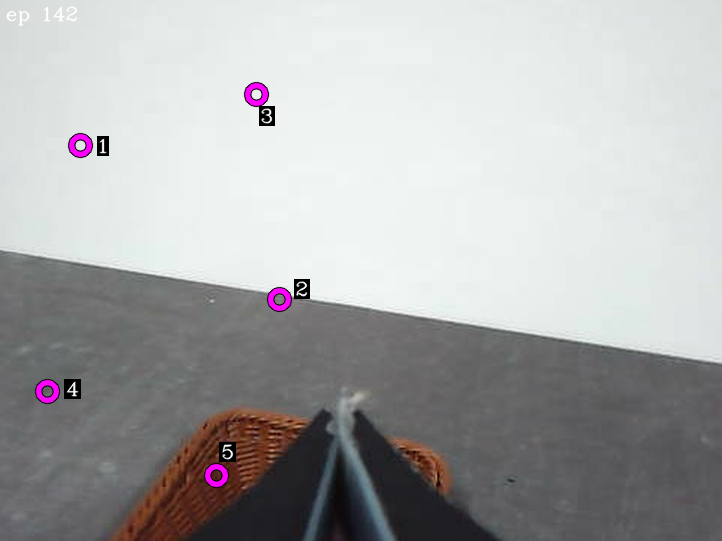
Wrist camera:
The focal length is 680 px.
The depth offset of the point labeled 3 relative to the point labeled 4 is 5.6 inches.
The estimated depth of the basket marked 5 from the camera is 19.8 inches.
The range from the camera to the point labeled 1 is 33.3 inches.
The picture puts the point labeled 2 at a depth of 33.9 inches.
